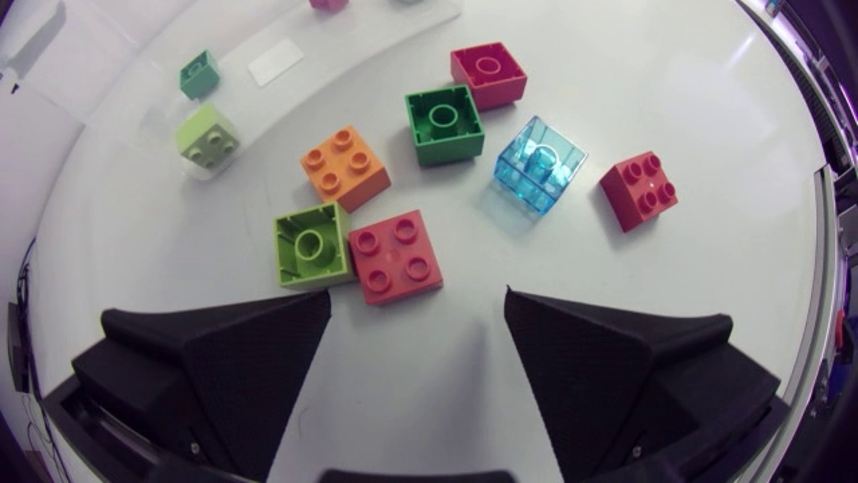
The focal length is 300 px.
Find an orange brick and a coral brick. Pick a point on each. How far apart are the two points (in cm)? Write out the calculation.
Orange brick: at (346, 165), depth ≈ 13.5 cm
Coral brick: at (396, 255), depth ≈ 12.0 cm
Difference across the image ≈ 4.6 cm
Depth difference = 13.5 − 12.0 = 1.5 cm
Total distance = √(difference across the image² + depth difference²) = √(4.6² + 1.5²) = 4.8 cm
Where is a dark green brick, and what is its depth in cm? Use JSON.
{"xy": [443, 124], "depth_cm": 14.5}
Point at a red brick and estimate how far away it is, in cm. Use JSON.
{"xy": [640, 189], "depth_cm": 11.8}
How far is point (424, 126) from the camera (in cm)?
14.5
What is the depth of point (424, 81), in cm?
17.0
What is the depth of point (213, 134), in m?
0.141
